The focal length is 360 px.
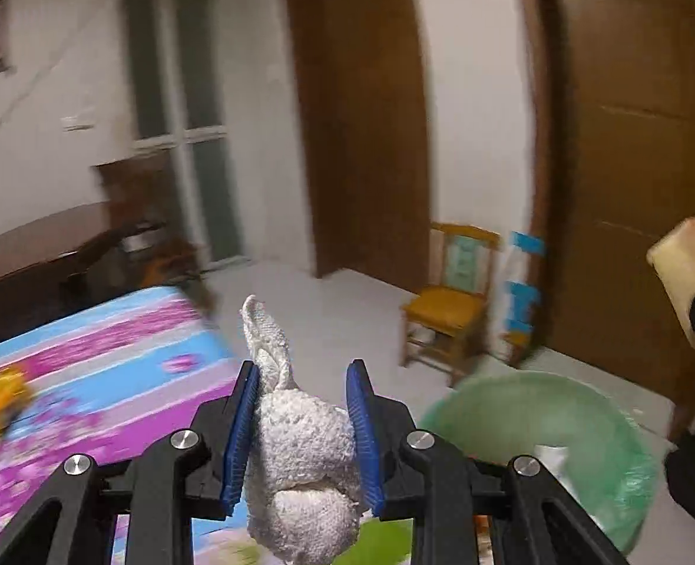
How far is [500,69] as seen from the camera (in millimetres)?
955

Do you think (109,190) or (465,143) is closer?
(465,143)

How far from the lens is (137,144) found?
1.75 meters

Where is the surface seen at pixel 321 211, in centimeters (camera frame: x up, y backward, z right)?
(40.0, -201.0, -14.4)

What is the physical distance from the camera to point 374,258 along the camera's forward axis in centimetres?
201.9

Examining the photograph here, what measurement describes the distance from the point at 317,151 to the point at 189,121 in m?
0.86

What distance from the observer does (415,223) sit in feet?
5.62

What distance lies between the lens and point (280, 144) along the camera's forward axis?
6.521 feet

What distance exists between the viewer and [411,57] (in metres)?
1.33

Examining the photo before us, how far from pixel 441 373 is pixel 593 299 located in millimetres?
672

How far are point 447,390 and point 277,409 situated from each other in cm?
125.1

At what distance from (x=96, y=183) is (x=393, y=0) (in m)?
1.81

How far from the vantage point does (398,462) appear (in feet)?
0.25

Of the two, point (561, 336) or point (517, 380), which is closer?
point (517, 380)

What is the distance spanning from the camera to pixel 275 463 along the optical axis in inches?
3.51

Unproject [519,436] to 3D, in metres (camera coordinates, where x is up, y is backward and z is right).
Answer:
(-0.171, -0.350, 0.199)
